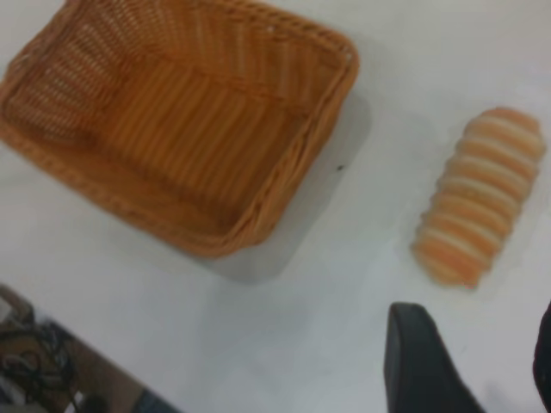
between the bread at (480,207) and the spot at (312,245) which is further from camera

The spot at (312,245).

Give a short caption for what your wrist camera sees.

An empty brown woven basket and a ridged, bread-like item sit on a white surface.

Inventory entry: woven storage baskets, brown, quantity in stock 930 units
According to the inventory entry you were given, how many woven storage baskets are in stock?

930 units

Next: the basket at (216,246) or the spot at (89,252), which is closer to the camera?

The basket at (216,246).

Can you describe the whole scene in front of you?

I see a white tabletop with a brown woven basket on one side and an orange-and-cream ridged item that looks like bread on the other. My dark gripper fingers show at the lower right, and some dark, tangled things that look like cables are below the table's edge at the lower left.

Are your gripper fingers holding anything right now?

No, they look empty.

